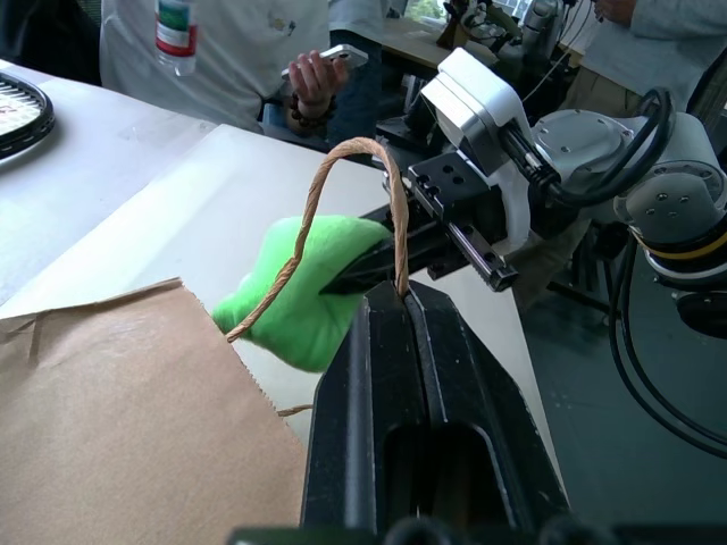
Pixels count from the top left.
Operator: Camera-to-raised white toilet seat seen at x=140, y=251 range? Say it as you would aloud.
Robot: Can't see any raised white toilet seat.
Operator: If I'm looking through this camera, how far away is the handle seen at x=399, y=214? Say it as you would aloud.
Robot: One hundred four millimetres.
